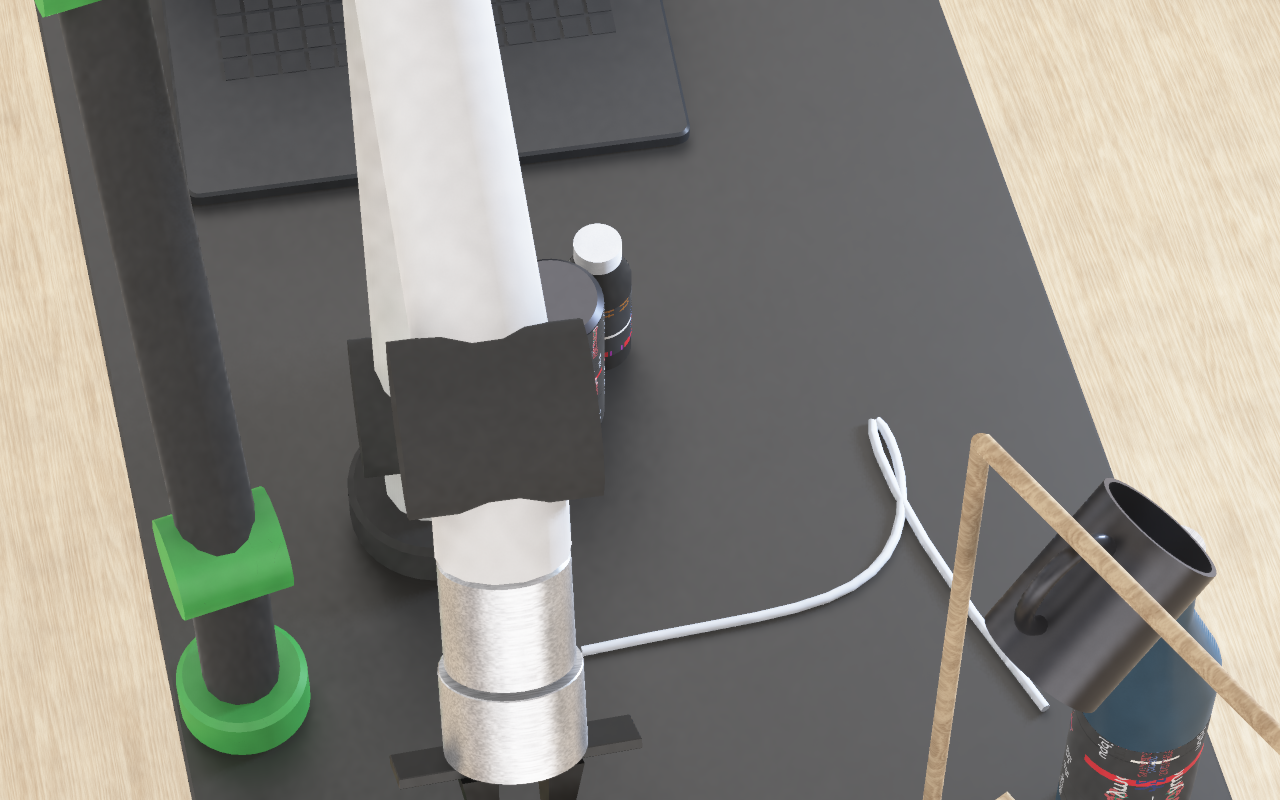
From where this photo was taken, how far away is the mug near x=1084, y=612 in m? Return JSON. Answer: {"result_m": 1.90}
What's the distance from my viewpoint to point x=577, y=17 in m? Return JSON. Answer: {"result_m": 2.64}
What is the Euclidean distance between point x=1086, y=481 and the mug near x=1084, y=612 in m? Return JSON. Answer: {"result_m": 0.55}
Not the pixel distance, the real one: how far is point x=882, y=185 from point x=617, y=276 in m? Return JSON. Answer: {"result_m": 0.24}
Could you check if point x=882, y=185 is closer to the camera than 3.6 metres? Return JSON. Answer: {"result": true}
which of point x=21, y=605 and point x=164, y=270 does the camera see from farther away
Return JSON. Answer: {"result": "point x=21, y=605"}
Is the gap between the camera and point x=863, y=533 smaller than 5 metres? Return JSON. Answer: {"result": true}
